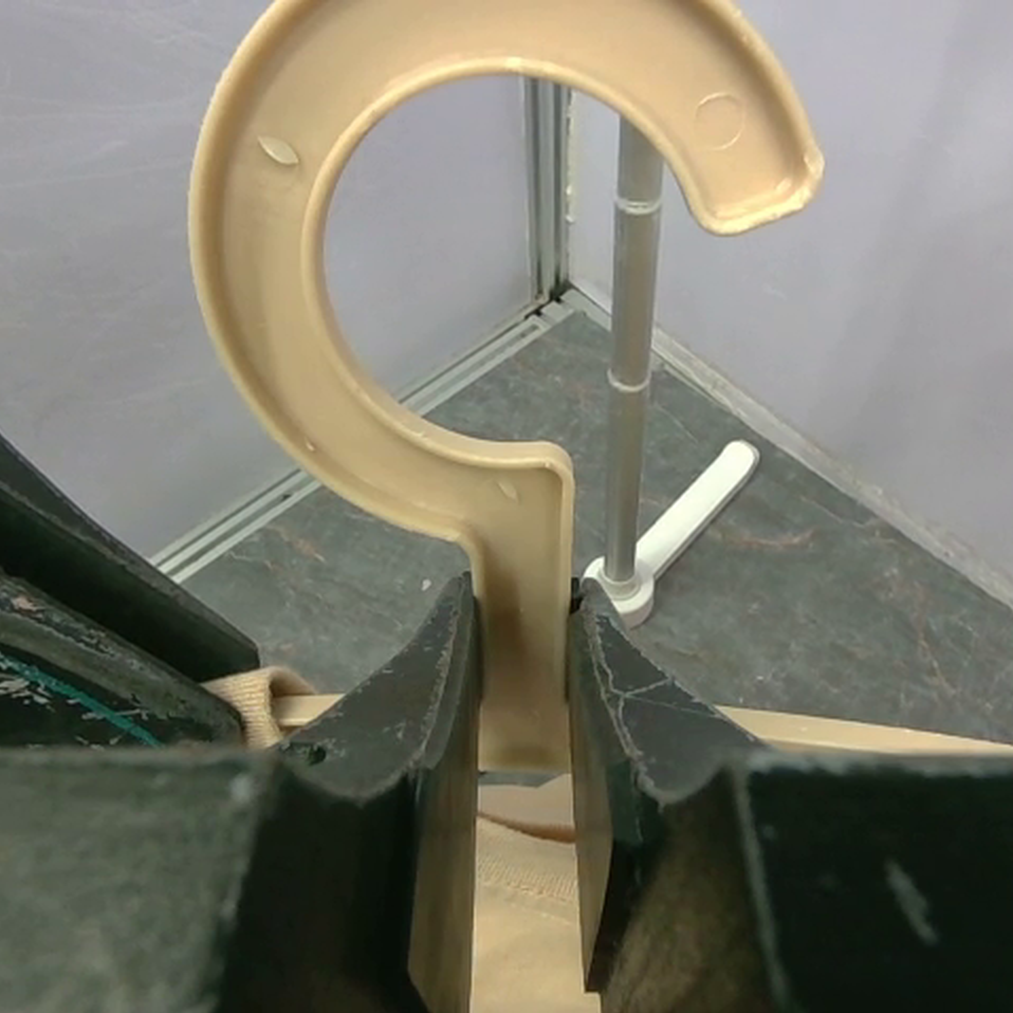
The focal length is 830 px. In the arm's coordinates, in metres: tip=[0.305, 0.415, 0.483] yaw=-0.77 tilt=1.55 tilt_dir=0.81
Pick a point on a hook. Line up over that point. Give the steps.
Hook: at (322, 68)
Where the gripper would land: (526, 603)
Error right in the picture ~ -0.021 m
Error up in the picture ~ 0.019 m
Picture right, in the arm's axes = (cos(yaw), sin(yaw)) = (cos(-0.77), sin(-0.77)) = (0.718, -0.696)
Picture up, in the arm's axes = (-sin(yaw), cos(yaw)) = (0.696, 0.718)
Move = error right * picture right + error up * picture up = -0.021 * (0.718, -0.696) + 0.019 * (0.696, 0.718) = (-0.002, 0.028) m
Goal = tip + move = (0.305, 0.415) + (-0.002, 0.028) = (0.303, 0.443) m
Length of the move = sqrt((-0.002)**2 + 0.028**2) = 0.028 m
Lined up already (within 0.02 m)? 0.028 >= 0.02, so no
